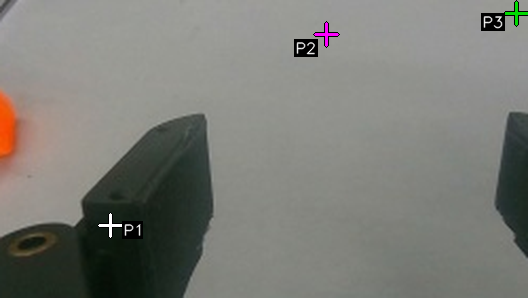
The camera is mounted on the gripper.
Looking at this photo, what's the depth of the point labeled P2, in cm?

Roughly 18.1 centimeters.

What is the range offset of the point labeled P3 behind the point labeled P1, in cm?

Roughly 10.1 centimeters.

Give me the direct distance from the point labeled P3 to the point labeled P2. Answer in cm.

Roughly 7.6 centimeters.

